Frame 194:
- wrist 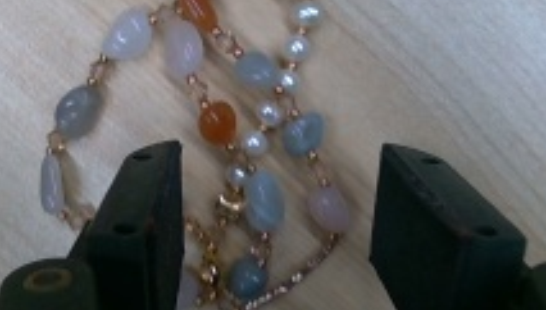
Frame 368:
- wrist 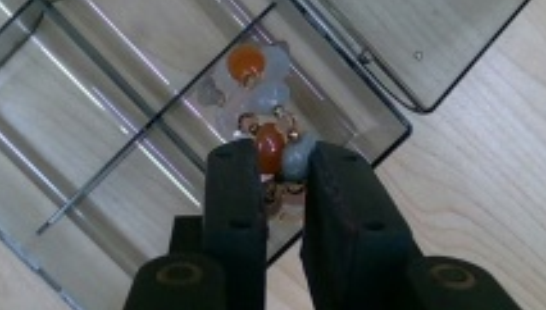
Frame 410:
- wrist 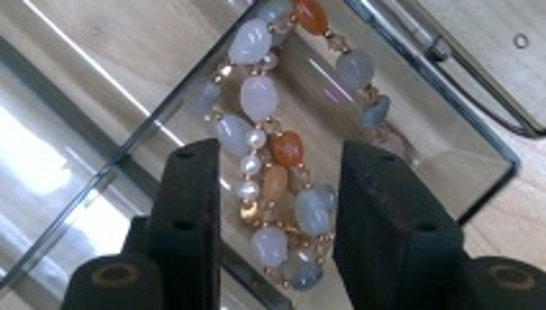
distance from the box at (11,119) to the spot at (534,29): 148 millimetres.
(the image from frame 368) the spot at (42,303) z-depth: 222 millimetres.
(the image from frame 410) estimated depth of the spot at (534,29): 157 millimetres.
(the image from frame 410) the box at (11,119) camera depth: 155 millimetres.
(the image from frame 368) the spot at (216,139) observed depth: 221 millimetres.
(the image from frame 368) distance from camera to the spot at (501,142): 237 millimetres.
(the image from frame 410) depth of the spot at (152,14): 152 millimetres.
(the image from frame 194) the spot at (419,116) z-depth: 117 millimetres.
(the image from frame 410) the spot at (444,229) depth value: 76 millimetres.
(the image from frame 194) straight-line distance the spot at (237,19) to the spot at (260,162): 30 millimetres.
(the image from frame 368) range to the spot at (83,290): 223 millimetres.
